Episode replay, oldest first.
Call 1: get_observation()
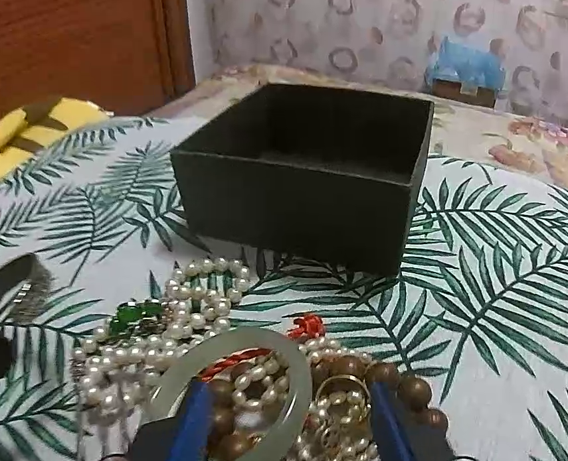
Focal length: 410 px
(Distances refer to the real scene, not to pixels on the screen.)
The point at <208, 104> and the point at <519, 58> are 1513mm apart.
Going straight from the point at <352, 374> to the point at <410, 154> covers 187mm.
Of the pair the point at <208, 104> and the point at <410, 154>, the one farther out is the point at <208, 104>.
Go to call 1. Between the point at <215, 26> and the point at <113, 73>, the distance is 1252mm.
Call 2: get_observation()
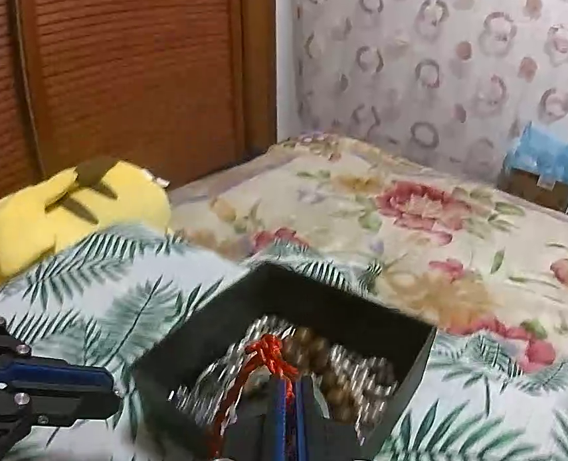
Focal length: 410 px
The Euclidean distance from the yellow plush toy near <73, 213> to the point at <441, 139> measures 1768mm.
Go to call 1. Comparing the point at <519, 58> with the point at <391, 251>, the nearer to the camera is the point at <391, 251>.
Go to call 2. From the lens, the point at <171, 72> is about 1079mm away.
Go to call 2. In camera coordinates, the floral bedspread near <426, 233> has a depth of 987mm.
